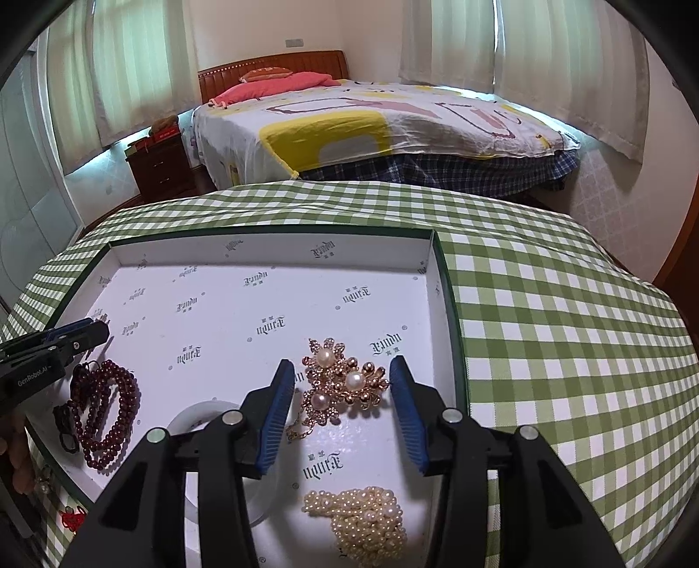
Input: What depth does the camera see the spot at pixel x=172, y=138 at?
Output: Maybe 137.6 cm.
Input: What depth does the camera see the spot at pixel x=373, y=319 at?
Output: Maybe 16.3 cm.
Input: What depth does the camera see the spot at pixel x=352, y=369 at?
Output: Maybe 11.9 cm.
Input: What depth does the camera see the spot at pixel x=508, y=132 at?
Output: Maybe 59.5 cm.
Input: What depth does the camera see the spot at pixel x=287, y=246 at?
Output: Maybe 19.1 cm.
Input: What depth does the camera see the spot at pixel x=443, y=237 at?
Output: Maybe 20.4 cm.
